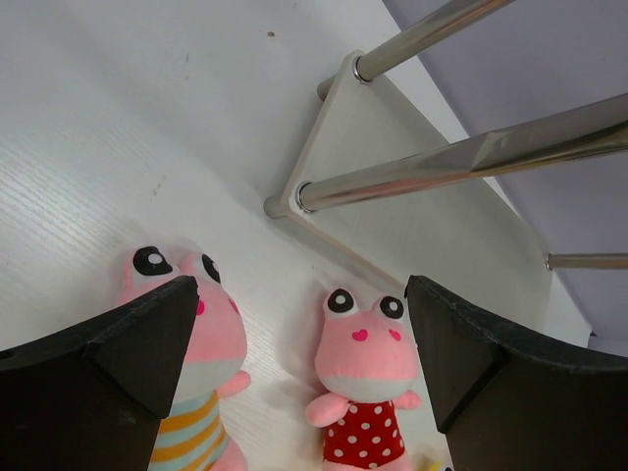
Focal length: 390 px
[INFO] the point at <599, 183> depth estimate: 0.583 m
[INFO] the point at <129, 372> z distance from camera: 0.097 m
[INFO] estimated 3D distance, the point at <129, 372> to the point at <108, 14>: 0.344 m
